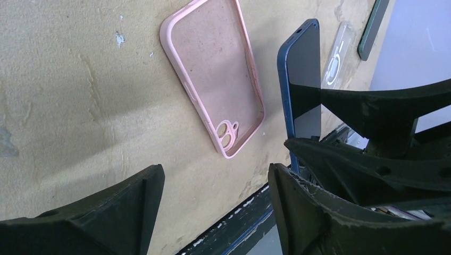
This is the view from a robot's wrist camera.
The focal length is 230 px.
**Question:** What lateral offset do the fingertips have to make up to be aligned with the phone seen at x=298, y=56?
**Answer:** 6.2 cm to the right

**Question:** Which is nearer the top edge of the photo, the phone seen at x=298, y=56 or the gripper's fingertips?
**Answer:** the phone seen at x=298, y=56

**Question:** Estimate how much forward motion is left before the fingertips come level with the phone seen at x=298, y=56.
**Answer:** 8.1 cm

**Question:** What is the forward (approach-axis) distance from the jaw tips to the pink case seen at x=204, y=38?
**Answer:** 9.7 cm

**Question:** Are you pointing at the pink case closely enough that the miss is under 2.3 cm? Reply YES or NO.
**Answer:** NO

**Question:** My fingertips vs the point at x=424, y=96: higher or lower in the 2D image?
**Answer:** lower

